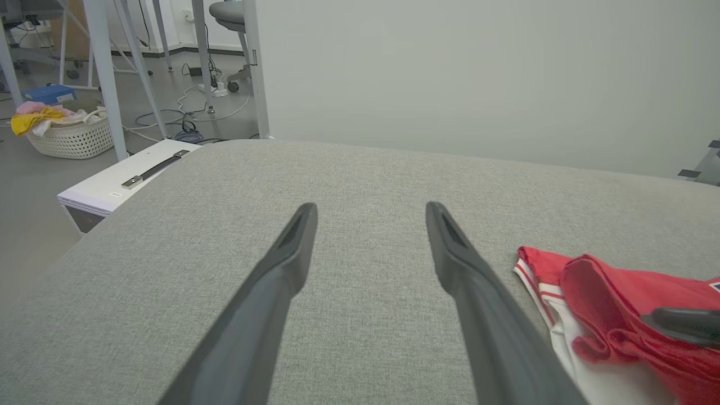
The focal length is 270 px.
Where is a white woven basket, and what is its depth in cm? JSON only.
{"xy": [73, 141], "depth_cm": 97.8}
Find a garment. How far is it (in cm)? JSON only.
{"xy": [608, 294], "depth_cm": 19.6}
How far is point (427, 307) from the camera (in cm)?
22.7
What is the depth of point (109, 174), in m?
0.690
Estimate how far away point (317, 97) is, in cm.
67.7
